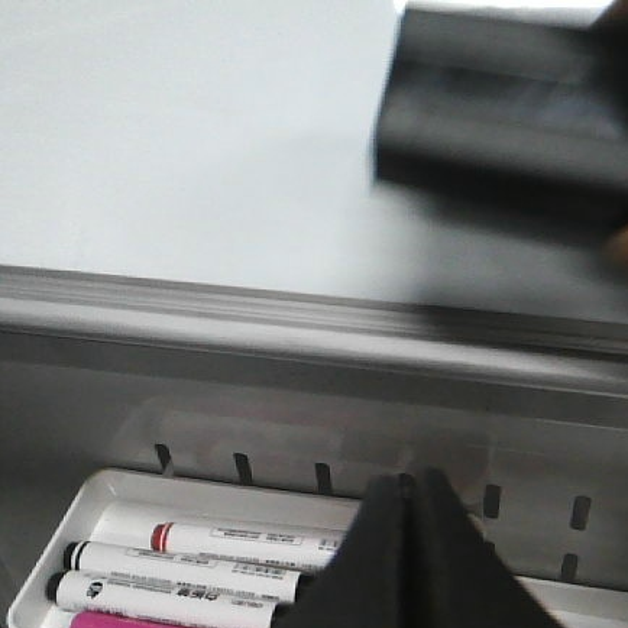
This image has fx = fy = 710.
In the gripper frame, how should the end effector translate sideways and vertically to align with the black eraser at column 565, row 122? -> The in-plane displacement from the gripper axis to the black eraser at column 565, row 122 amounts to 3.4cm right and 5.9cm up.
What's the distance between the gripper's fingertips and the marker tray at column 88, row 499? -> The gap between the jaw tips and the marker tray at column 88, row 499 is about 27.9cm.
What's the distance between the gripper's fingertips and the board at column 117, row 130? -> The gap between the jaw tips and the board at column 117, row 130 is about 19.4cm.
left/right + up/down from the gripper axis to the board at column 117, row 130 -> In the gripper's own frame, pointing the fingers straight at the board at column 117, row 130 calls for a shift of 10.0cm left and 4.9cm up.
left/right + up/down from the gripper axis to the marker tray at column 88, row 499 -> The alignment correction needed for the marker tray at column 88, row 499 in the gripper's own frame is 15.3cm left and 12.5cm down.
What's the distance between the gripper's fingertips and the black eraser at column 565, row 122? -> The gap between the jaw tips and the black eraser at column 565, row 122 is about 9.3cm.
